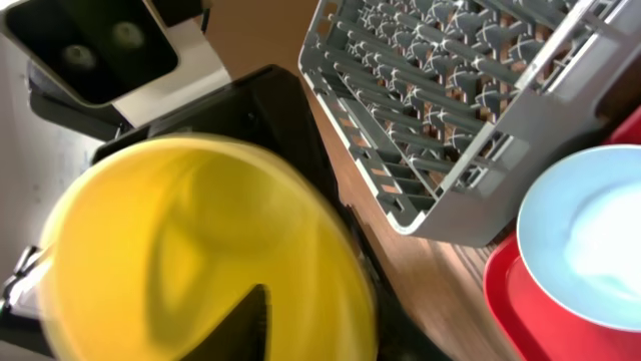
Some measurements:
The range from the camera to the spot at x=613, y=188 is 10 in.
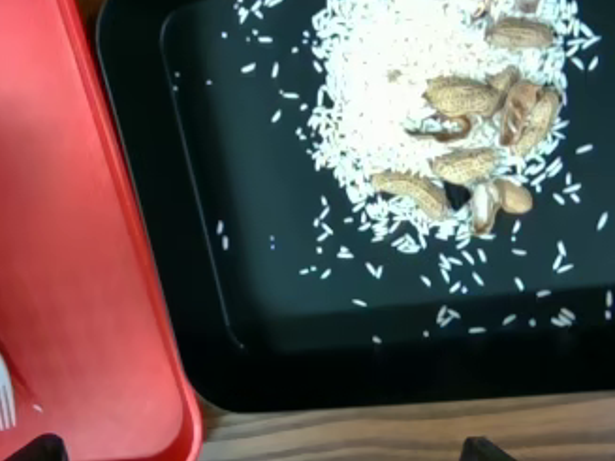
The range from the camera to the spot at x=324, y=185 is 11 in.
